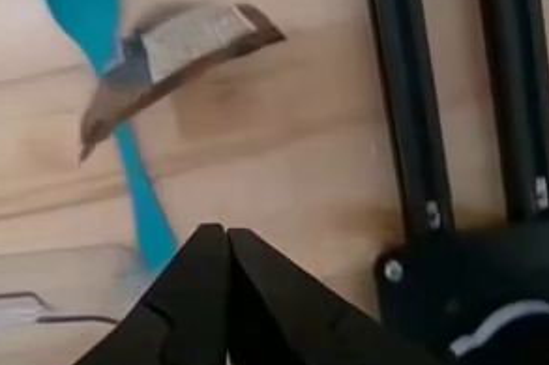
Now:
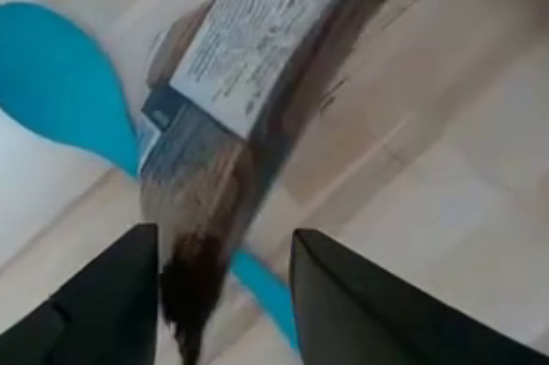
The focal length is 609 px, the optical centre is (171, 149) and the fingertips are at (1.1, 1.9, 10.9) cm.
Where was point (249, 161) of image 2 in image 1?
[146, 90]
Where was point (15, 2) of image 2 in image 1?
out of view
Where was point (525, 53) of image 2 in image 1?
[353, 127]
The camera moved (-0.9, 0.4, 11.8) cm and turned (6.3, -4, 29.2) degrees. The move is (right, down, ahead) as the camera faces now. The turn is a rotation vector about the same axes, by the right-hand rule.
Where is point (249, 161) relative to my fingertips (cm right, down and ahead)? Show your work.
Match in image 1: (146, 90)
Lens distortion: small
Without the rotation = (146, 90) rotated by (-6.3, 4, -29.2) degrees = (178, 163)
Disparity in x = 178 - 249 = -71 px
Pixels from centre = 178 - 171 = 7 px
Depth = (focal length * move right - pixels from centre * move ahead) / disparity = (609 * (-0.9) - 7 * 11.8) / (-71) = (-548.1 - 82.6) / (-71) = -630.7 / (-71) = 8.9 cm
Right of the camera = (x - centre x) * depth / focal length = (249 - 171) * 8.9 / 609 = 1.1 cm
Down from the camera = (y - centre y) * depth / focal length = (161 - 149) * 8.9 / 609 = 0.2 cm
Offset = (right, down, depth) - fingertips = (1.1, 0.2, 8.9) - (1.1, 1.9, 10.9) = (0.0, -1.7, -2.0) cm
If I closed now, would that point be between the fingertips? no
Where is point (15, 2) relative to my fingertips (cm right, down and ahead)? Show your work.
Match in image 1: out of view, so can't triangulate
Depth ≈ 18.3 cm
Right of the camera = (x - centre x) * depth / focal length = (15 - 171) * 18.3 / 609 = -4.7 cm
Down from the camera = (y - centre y) * depth / focal length = (2 - 149) * 18.3 / 609 = -4.4 cm
Offset = (right, down, depth) - fingertips = (-4.7, -4.4, 18.3) - (1.1, 1.9, 10.9) = (-5.8, -6.3, 7.4) cm
If I closed now, would that point be between the fingertips? no
